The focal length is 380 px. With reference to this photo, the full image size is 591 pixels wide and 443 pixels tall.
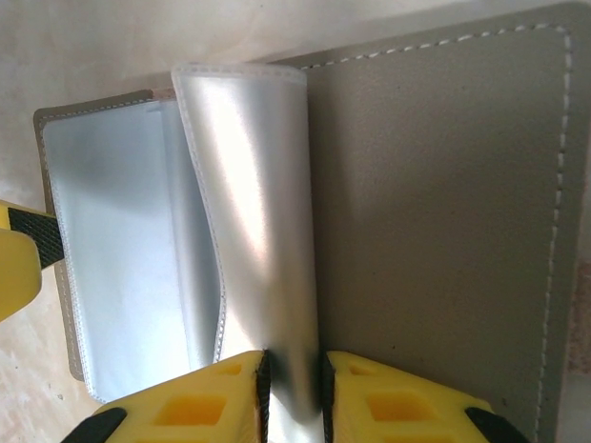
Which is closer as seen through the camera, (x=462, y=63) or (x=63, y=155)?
(x=462, y=63)

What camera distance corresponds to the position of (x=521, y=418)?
0.243 ft

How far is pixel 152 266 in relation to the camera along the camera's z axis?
0.106 meters

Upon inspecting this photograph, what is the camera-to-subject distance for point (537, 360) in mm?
71

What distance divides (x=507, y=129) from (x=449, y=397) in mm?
49

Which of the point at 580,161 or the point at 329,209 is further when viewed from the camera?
the point at 329,209

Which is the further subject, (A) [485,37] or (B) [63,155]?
(B) [63,155]

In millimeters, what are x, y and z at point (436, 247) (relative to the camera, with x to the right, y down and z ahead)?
(29, 5, 77)

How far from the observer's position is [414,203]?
0.255 feet

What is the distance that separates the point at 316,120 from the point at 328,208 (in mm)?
20

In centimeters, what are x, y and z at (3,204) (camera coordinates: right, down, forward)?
(-9.6, -0.6, 12.2)

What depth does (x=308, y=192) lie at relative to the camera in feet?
0.268

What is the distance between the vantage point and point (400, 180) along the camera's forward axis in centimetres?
7.8

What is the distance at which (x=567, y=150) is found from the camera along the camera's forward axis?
2.50 inches

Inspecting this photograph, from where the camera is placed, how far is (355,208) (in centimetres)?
8.4

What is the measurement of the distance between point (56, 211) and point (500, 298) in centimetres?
13.4

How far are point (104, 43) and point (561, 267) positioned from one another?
0.447 feet

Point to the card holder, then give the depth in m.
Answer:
(438, 213), 0.076 m
